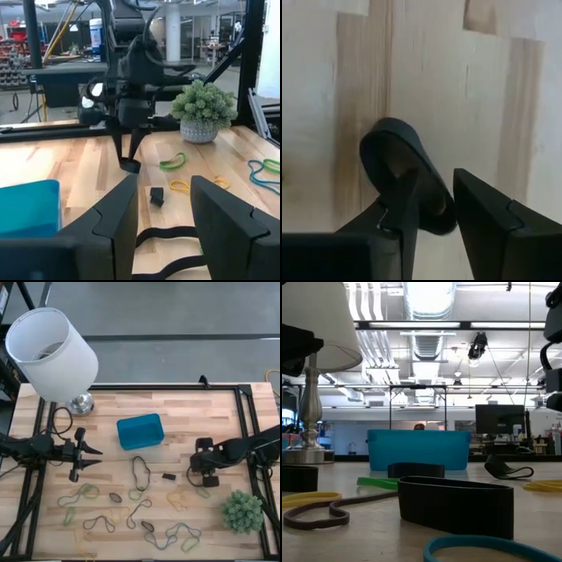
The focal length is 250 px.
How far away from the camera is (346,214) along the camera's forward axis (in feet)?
0.385

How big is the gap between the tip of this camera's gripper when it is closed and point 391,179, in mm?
22

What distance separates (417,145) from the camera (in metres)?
0.112

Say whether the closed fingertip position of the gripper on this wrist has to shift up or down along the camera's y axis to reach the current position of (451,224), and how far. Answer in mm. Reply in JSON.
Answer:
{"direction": "down", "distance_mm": 19}

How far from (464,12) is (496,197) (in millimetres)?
88

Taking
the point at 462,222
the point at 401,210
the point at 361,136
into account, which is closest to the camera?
the point at 401,210

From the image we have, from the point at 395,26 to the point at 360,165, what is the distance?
0.212 ft

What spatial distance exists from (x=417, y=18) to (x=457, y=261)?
0.399 feet

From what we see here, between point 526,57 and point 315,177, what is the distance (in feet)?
0.385

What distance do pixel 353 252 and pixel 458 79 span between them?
102mm

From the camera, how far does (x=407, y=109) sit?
0.118m

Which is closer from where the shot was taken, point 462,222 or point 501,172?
point 462,222

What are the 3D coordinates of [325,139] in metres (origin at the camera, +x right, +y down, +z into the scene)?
(-0.043, -0.001, 0.112)

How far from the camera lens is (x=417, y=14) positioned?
4.50 inches

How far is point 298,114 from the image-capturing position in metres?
0.109

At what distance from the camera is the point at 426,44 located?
0.382ft

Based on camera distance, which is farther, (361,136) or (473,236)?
(361,136)

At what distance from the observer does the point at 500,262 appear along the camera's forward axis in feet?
0.216

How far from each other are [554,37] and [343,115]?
11.2cm

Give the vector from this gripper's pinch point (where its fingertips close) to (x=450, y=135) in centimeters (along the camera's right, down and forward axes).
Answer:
(0.5, -2.0, 1.4)

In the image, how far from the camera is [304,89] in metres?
0.108

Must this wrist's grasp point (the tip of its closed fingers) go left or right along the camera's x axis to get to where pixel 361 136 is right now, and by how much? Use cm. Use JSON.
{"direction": "left", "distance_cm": 3.6}

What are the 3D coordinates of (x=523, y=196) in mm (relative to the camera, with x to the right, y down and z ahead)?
(54, 30, 135)

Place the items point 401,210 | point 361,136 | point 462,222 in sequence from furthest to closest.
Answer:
point 361,136
point 462,222
point 401,210

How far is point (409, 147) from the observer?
106mm

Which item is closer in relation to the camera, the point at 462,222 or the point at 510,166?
the point at 462,222

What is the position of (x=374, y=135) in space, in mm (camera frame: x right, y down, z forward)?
(-20, -2, 108)
